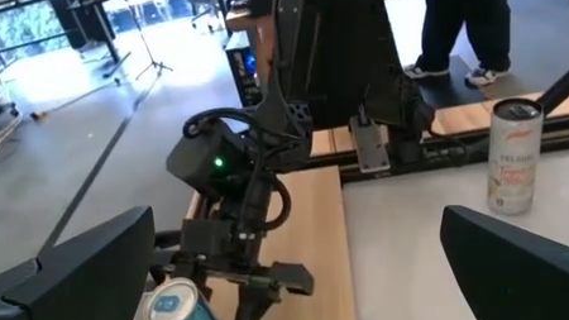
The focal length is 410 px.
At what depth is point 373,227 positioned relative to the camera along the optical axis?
24.89 inches

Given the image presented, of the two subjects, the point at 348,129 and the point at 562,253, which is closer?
the point at 562,253

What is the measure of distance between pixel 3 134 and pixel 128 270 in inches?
161.50

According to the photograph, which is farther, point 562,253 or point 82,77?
point 82,77

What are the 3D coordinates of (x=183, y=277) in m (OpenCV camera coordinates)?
(-0.095, 0.110, 0.380)

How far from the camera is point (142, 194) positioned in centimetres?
233.1

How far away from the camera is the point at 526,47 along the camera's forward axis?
2.681m

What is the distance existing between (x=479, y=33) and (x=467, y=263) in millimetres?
2505

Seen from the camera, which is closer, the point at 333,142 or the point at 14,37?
the point at 333,142

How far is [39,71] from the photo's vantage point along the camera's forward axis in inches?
169.00

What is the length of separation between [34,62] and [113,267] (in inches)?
200.14

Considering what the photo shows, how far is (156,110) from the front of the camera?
10.816 feet

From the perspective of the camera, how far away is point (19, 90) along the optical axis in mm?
4063

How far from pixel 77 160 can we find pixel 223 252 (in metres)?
2.863

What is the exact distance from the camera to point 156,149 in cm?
274.0

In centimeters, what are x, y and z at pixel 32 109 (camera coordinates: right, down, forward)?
(-242.7, -48.7, 376.8)

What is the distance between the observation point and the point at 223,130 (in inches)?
16.62
